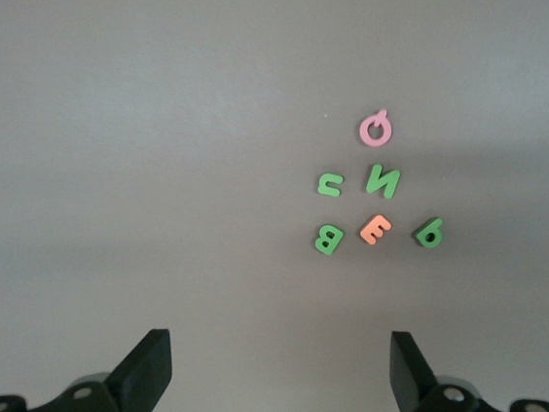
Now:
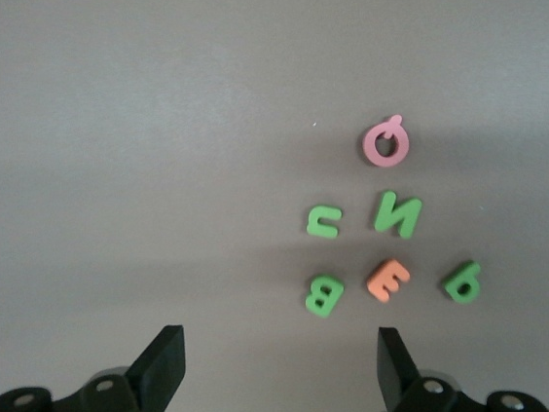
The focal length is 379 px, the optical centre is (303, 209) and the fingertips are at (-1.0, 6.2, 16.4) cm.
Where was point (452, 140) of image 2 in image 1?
[423, 129]
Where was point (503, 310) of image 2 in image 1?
[460, 255]
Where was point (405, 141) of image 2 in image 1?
[388, 129]
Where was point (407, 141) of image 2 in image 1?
[390, 129]
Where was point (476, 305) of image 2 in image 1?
[439, 250]
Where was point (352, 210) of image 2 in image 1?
[351, 177]
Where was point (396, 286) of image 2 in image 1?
[381, 234]
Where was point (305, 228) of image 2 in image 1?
[316, 189]
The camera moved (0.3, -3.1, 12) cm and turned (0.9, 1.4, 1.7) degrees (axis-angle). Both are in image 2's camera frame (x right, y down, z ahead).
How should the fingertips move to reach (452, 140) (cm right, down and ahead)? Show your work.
In image 1: (423, 129)
Lens distortion: small
With the camera's turn undone = (423, 129) rotated by (-0.9, -1.4, -1.7) degrees = (410, 132)
Shift in x = 410 - 452 = -42 px
Pixels from centre = 410 - 303 = 107 px
Depth = (focal length * move right - pixels from centre * move ahead) / shift = (379 * 0.3 - 107 * 12) / (-42) = (113.7 - 1284) / (-42) = -1170.3 / (-42) = 27.9 cm
Right of the camera = (x - centre x) * depth / focal length = (452 - 303) * 27.9 / 379 = 11.0 cm
Down from the camera = (y - centre y) * depth / focal length = (140 - 209) * 27.9 / 379 = -5.1 cm
Offset = (right, down, depth) - fingertips = (11.0, -5.1, 27.9) - (-1.0, 6.2, 16.4) = (12.0, -11.3, 11.5) cm
If I closed now, would that point be between the fingertips? no
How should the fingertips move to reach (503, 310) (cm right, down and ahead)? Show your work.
In image 1: (460, 255)
Lens distortion: small
With the camera's turn undone = (460, 255) rotated by (-0.9, -1.4, -1.7) degrees = (451, 256)
Shift in y = 256 - 310 = -54 px
Pixels from centre = 256 - 209 = 47 px
Depth = (focal length * move down - pixels from centre * move ahead) / shift = (379 * (-3.1) - 47 * 12) / (-54) = (-1174.9 - 564) / (-54) = -1738.9 / (-54) = 32.2 cm
Right of the camera ≈ 17.2 cm
Down from the camera ≈ 8.7 cm
Offset = (right, down, depth) - fingertips = (17.2, 8.7, 32.2) - (-1.0, 6.2, 16.4) = (18.2, 2.5, 15.8) cm
If I closed now, would that point be between the fingertips? no
